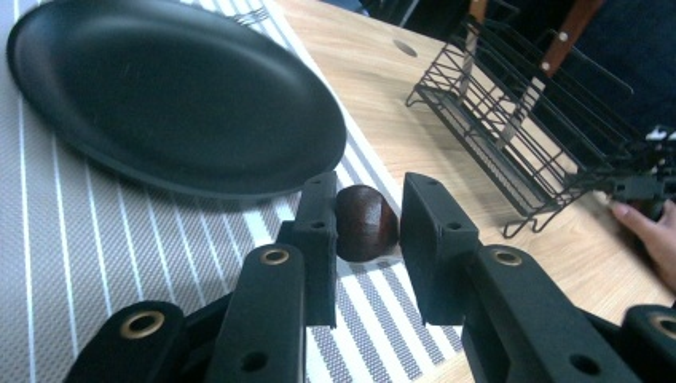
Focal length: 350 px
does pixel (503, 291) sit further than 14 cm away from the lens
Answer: No
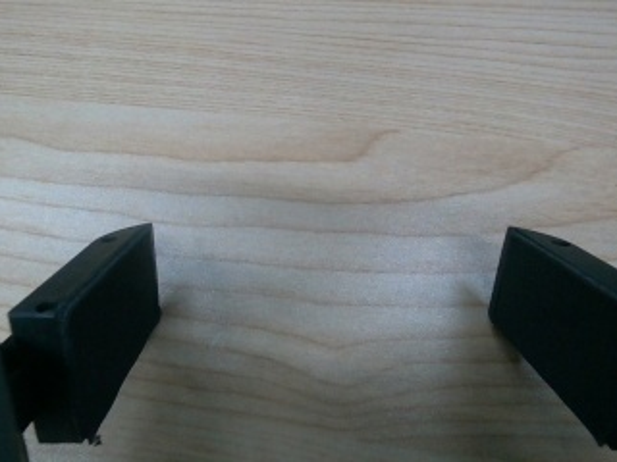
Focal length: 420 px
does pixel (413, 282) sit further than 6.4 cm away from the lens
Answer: Yes
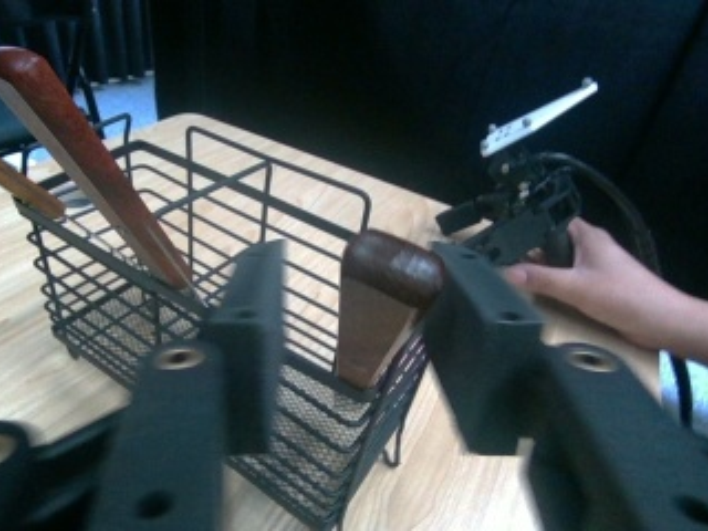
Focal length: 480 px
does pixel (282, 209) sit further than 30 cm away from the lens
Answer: No
